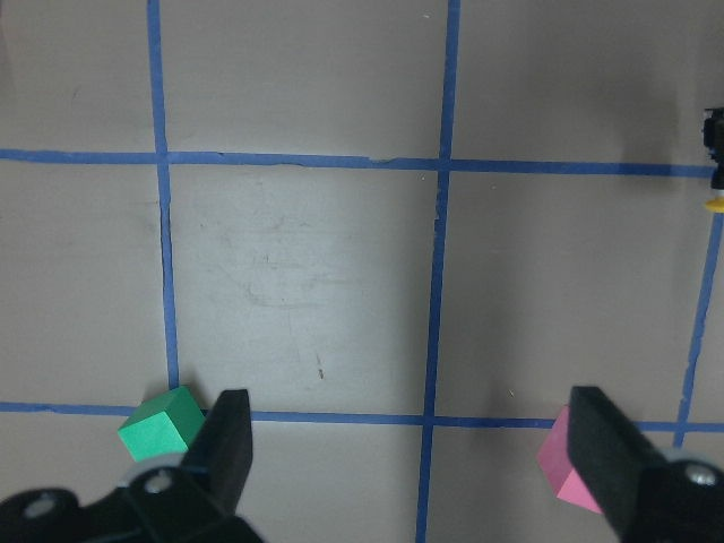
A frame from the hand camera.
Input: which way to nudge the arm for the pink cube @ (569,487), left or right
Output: right
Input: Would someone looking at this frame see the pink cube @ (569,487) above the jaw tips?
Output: no
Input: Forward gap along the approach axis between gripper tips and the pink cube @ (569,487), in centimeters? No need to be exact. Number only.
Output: 26
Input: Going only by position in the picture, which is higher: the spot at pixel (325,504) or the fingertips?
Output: the fingertips
